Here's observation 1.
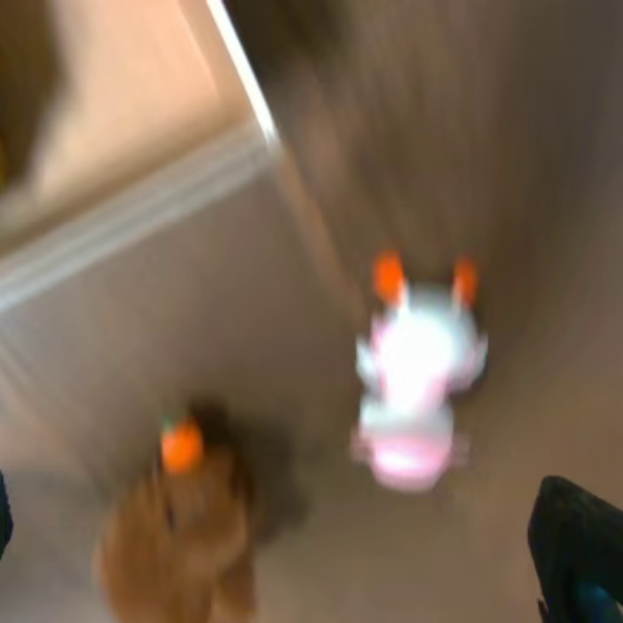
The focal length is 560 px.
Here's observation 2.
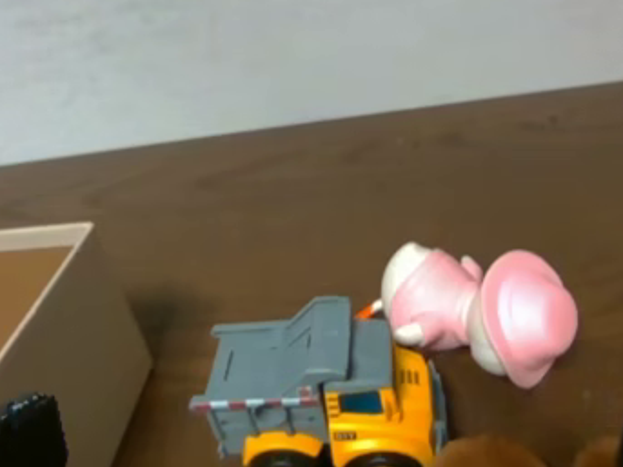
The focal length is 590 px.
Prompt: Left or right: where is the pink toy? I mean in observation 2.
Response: right

